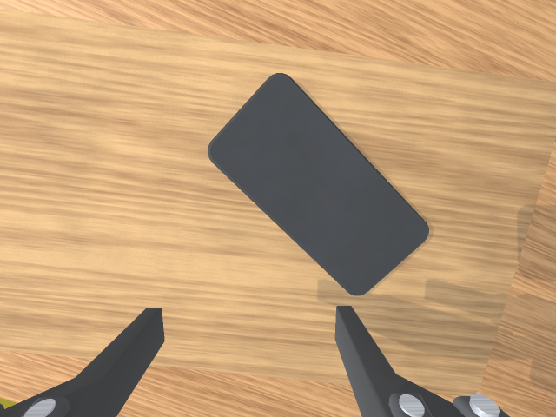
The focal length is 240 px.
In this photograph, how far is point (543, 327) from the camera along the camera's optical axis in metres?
0.174

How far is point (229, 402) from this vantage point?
0.604 ft

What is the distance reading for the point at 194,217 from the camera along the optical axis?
0.522 ft

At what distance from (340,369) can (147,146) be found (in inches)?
8.16

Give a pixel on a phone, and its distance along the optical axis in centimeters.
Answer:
(317,186), 14.8 centimeters

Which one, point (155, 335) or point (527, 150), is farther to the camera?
point (527, 150)

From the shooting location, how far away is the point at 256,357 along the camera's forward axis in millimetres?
177

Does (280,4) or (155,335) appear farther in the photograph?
(280,4)

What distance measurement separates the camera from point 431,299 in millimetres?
170

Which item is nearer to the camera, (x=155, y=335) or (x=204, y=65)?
(x=155, y=335)

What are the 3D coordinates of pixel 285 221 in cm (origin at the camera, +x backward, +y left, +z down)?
(-15.1, -0.5, 0.9)

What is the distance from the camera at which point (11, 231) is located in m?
0.160

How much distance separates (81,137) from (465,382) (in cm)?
32.0

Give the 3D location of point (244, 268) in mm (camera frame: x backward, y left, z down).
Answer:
(-165, 23, 42)

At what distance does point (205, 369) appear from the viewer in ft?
0.586

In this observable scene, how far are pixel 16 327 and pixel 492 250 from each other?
340 millimetres

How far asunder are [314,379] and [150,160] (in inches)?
7.67

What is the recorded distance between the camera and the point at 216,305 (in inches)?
6.69
